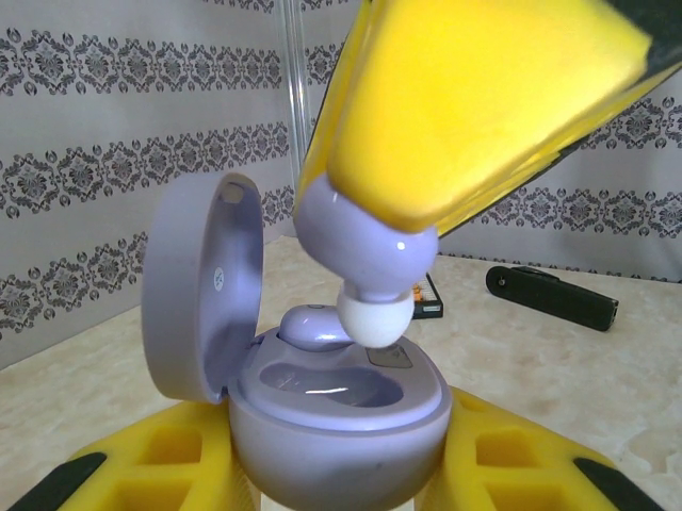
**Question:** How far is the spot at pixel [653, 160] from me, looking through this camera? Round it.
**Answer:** Maybe 60 cm.

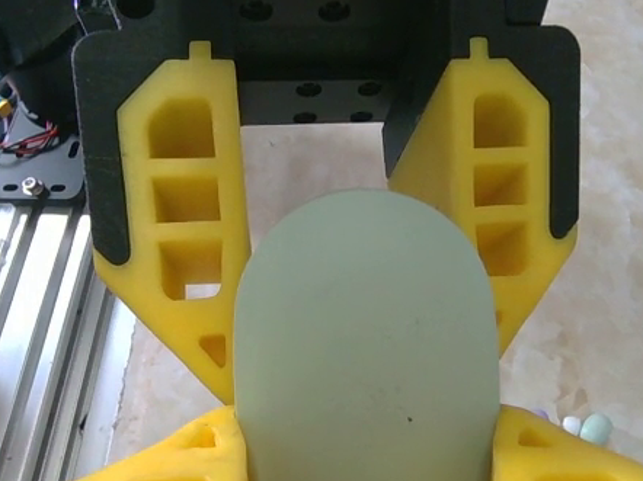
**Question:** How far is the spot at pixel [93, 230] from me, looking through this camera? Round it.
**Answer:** Maybe 10 cm.

